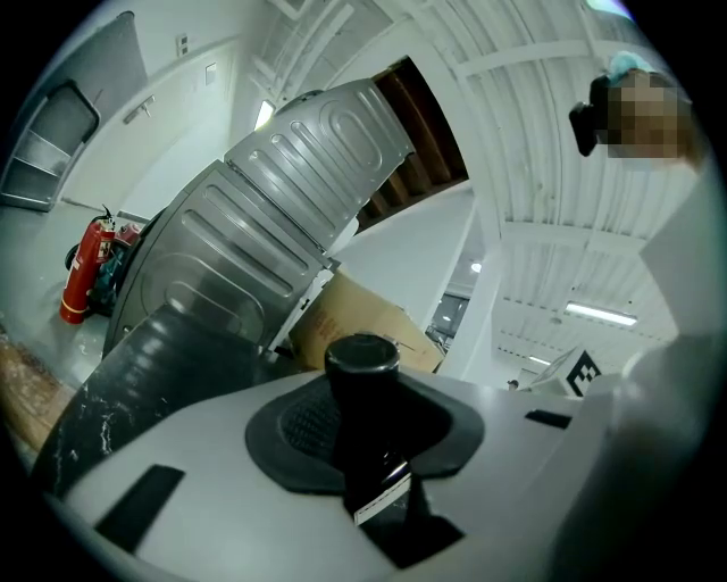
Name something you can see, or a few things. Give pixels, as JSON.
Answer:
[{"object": "dispenser", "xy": [364, 392]}]

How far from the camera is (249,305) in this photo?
0.48m

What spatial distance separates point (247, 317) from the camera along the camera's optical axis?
19.12 inches

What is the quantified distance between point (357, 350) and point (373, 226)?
2060 millimetres

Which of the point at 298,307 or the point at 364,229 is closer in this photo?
the point at 298,307

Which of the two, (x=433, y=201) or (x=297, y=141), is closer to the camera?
(x=297, y=141)

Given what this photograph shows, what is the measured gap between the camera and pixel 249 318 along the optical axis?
490 mm

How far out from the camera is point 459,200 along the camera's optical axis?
1.52m

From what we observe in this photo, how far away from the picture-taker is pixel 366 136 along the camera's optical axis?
0.61 metres

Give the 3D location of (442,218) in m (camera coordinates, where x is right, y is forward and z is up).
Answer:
(0.804, 1.522, 0.646)

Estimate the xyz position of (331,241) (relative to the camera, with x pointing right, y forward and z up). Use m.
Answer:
(-0.110, 0.626, 0.162)

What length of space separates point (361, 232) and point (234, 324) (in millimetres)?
1854

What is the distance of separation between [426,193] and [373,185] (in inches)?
50.09

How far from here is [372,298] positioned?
65.5 cm

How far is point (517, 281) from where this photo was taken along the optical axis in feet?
7.43

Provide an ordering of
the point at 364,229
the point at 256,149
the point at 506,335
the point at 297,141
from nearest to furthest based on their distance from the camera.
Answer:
the point at 256,149
the point at 297,141
the point at 364,229
the point at 506,335

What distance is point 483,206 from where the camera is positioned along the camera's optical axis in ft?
4.78

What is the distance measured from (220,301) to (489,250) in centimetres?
257.6
